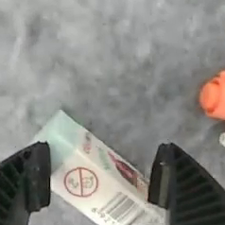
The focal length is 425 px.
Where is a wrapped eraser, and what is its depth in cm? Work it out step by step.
Position in the image: (105, 195)
Edges: (87, 217), (129, 163)
Size in pixels = sqrt((129 - 87)^2 + (217 - 163)^2) = 68 px
Actual size ≈ 2.1 cm
Depth = focal length * actual size / size in pixels = 425 * 2.1 / 68 = 13.1 cm
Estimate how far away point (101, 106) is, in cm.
13.2
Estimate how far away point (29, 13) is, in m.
0.12
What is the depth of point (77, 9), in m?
0.12
